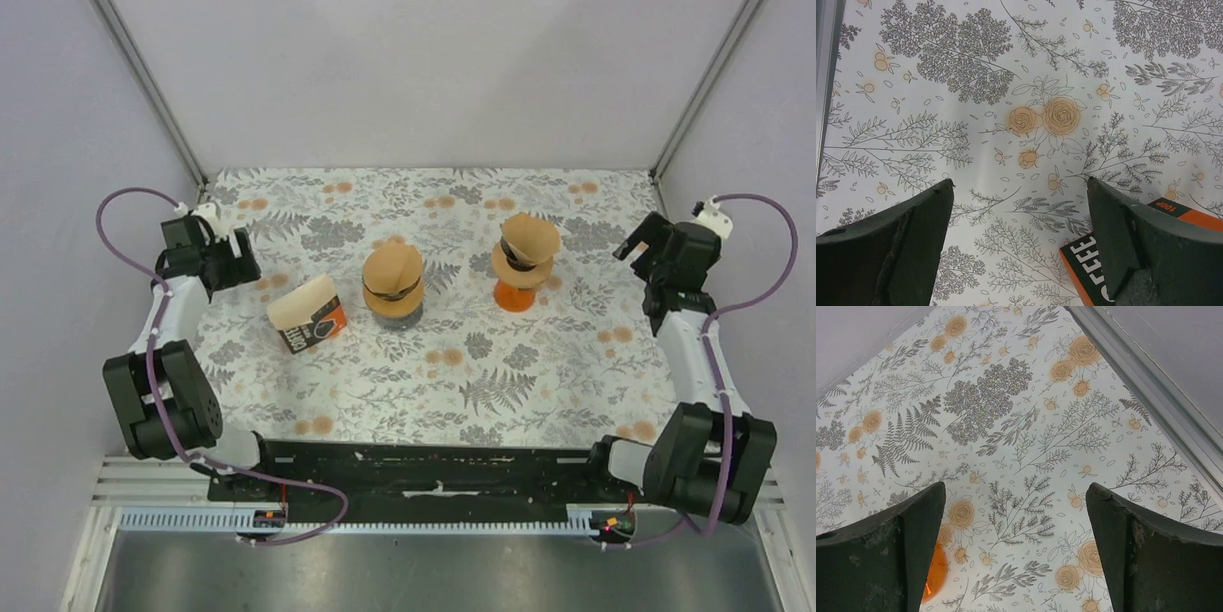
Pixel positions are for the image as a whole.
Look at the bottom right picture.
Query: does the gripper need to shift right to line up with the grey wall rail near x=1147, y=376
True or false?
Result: True.
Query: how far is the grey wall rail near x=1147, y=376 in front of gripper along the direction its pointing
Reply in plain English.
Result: Along where the gripper points, the separation between its tips and the grey wall rail near x=1147, y=376 is 19.2 cm.
